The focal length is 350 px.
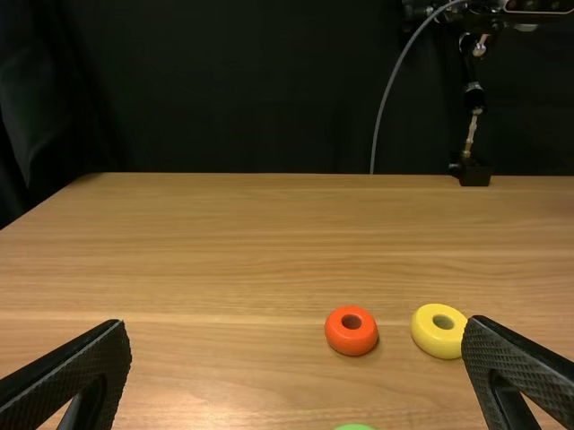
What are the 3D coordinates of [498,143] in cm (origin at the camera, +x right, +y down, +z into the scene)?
(41.8, -14.0, 69.9)

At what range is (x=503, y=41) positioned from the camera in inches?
24.42

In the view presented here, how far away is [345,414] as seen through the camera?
9.39 inches

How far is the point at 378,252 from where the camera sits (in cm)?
41.0

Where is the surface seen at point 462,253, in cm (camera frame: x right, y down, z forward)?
(20.0, 4.6, 40.6)

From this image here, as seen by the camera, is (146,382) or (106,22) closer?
(146,382)

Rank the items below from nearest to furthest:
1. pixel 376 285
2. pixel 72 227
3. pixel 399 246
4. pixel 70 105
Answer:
pixel 376 285, pixel 399 246, pixel 72 227, pixel 70 105

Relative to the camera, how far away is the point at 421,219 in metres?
0.476

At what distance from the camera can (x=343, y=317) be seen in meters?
0.294

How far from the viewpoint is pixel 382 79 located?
2.047 feet

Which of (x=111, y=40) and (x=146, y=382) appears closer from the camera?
(x=146, y=382)

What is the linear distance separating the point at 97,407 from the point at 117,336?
0.014 metres

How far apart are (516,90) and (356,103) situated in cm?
30.6

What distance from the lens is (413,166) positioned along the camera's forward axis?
2.278 ft

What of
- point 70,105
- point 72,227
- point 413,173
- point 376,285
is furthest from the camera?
point 413,173

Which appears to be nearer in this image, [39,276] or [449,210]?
[39,276]

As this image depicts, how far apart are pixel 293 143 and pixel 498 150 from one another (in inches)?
16.36

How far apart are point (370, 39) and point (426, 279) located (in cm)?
43.1

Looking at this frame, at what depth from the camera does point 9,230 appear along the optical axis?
46.2cm

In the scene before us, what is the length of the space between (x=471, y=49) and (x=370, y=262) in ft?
1.101

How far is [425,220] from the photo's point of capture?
473 millimetres

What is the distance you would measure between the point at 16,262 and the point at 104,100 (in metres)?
0.363

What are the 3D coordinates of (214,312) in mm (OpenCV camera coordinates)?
(-70, 92, 327)
